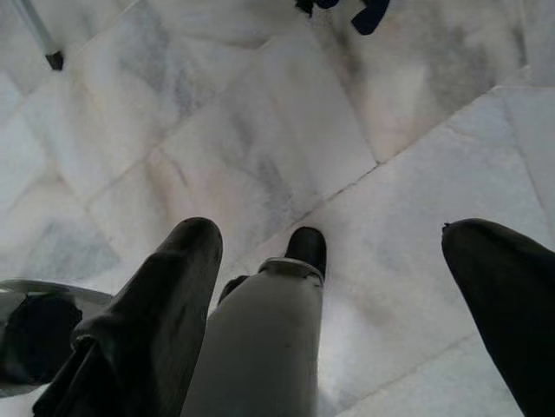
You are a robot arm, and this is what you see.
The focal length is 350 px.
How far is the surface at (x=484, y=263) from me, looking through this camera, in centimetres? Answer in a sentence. The estimated depth of the surface at (x=484, y=263) from the camera is 8.2 cm.
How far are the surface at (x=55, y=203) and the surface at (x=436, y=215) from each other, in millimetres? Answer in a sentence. A straight line from the surface at (x=55, y=203) to the surface at (x=436, y=215) would be 739 mm long.
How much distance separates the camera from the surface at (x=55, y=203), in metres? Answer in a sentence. The camera sees the surface at (x=55, y=203) at a depth of 0.717 m.
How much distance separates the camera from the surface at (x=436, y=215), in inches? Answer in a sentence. The surface at (x=436, y=215) appears at a camera distance of 23.6 in.
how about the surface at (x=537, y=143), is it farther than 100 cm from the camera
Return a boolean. false
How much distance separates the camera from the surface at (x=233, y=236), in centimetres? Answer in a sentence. The surface at (x=233, y=236) appears at a camera distance of 65.3 cm.
